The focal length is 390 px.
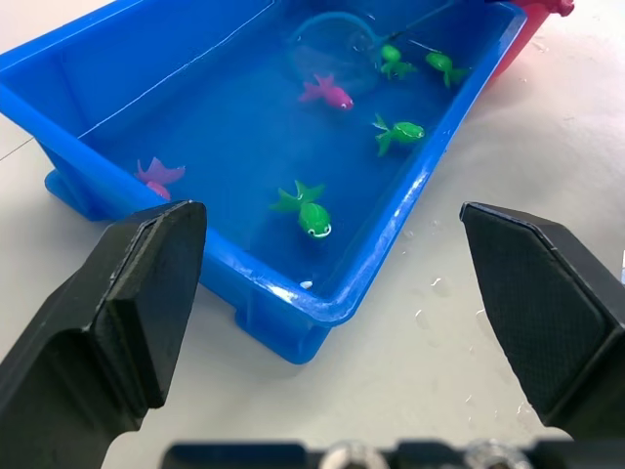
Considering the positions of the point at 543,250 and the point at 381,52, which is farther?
the point at 381,52

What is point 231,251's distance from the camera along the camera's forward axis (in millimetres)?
144

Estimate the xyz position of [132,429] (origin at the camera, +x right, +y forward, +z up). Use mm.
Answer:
(-32, 68, -35)

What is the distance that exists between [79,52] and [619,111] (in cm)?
52.5

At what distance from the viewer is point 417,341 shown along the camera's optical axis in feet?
0.753

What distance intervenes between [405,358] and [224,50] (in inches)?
9.47

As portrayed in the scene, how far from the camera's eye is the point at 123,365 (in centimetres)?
6.1

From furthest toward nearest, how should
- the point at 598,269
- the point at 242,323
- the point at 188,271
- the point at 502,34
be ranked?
1. the point at 502,34
2. the point at 242,323
3. the point at 188,271
4. the point at 598,269

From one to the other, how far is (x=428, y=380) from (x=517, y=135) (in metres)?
0.267

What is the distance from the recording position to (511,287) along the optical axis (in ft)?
0.257

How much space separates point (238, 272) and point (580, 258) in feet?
0.345

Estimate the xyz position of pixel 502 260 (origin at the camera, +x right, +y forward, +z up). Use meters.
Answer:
(0.041, 0.081, -0.006)

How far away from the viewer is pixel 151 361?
64 millimetres

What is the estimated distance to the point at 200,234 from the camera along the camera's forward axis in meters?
0.096

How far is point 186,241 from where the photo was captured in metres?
0.083

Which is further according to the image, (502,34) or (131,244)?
(502,34)

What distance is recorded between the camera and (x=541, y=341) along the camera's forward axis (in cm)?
6.9

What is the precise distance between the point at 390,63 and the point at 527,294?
28.0 centimetres

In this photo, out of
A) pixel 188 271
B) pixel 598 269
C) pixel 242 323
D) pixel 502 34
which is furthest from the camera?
pixel 502 34

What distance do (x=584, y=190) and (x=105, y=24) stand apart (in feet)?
1.274

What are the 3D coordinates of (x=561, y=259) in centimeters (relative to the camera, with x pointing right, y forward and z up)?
(4.3, 6.6, -0.4)

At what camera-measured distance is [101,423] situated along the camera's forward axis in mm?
61

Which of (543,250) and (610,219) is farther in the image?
(610,219)
